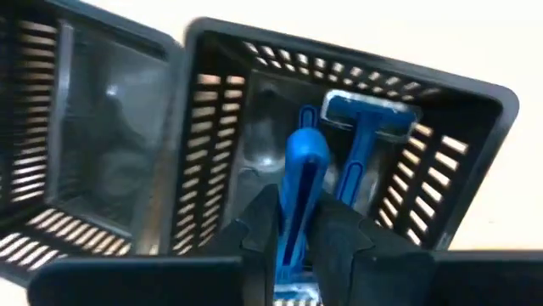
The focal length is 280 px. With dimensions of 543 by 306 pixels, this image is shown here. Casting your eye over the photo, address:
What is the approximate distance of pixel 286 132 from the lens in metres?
0.15

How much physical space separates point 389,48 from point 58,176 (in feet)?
0.74

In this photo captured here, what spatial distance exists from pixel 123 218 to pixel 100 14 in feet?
0.46

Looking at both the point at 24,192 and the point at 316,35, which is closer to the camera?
the point at 316,35

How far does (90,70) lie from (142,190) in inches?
3.17

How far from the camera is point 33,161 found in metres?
0.18

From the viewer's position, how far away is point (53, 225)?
0.18m

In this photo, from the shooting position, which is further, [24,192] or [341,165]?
[24,192]

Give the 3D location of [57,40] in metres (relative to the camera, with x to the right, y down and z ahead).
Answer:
(-0.125, -0.065, 0.161)

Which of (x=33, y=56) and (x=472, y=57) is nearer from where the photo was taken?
(x=472, y=57)

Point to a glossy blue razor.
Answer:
(303, 184)

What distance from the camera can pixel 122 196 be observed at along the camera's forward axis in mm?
189

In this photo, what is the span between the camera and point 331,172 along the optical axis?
0.15 m

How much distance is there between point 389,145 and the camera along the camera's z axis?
0.14 meters

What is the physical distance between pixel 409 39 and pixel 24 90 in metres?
0.21

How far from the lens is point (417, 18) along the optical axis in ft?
0.42

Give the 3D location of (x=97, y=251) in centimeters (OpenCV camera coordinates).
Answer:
(-11.3, 6.5, 18.0)

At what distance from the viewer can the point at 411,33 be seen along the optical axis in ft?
0.43

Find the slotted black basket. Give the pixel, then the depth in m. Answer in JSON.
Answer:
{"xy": [441, 173], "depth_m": 0.108}
